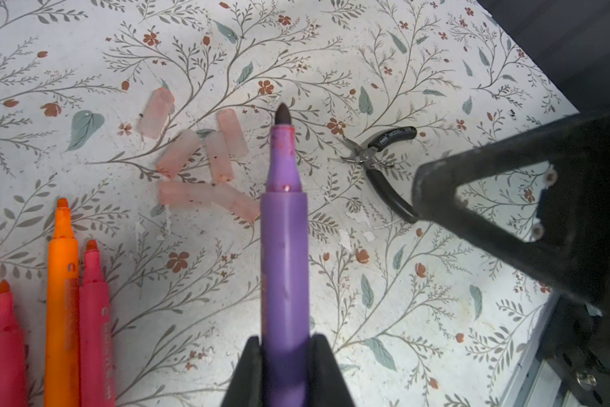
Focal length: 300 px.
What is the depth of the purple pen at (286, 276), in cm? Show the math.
Actual size ≈ 1.3 cm
Endpoints: (261, 276), (308, 276)
Size in the image = 308 - 261 = 47 px
Depth = focal length * actual size / size in the image = 300 * 1.3 / 47 = 8.3 cm
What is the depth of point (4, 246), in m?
0.176
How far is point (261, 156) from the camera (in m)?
0.250
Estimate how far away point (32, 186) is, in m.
0.191
